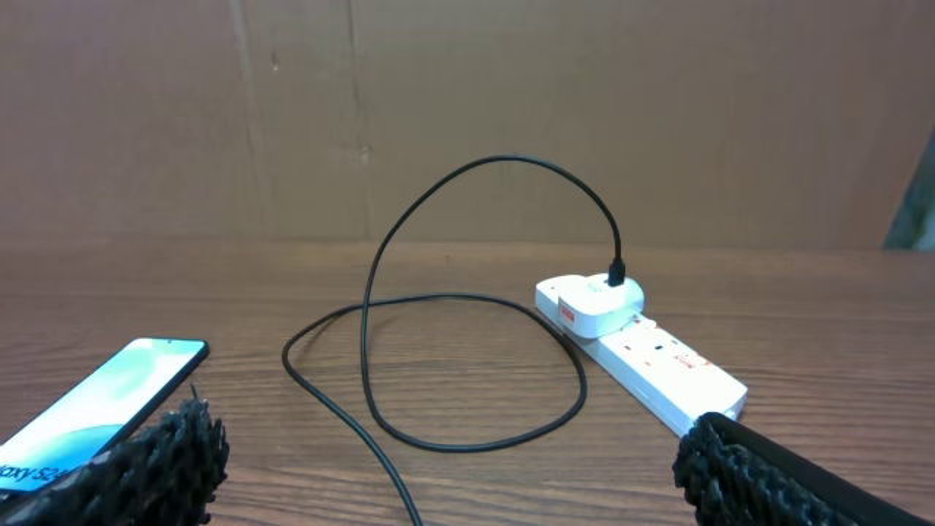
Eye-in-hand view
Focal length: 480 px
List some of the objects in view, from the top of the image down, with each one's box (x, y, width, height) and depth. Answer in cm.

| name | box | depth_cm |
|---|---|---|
| white charger plug | [536, 273, 108, 66] | 38.5 |
| white power strip | [536, 275, 212, 162] | 33.6 |
| smartphone | [0, 338, 209, 154] | 34.9 |

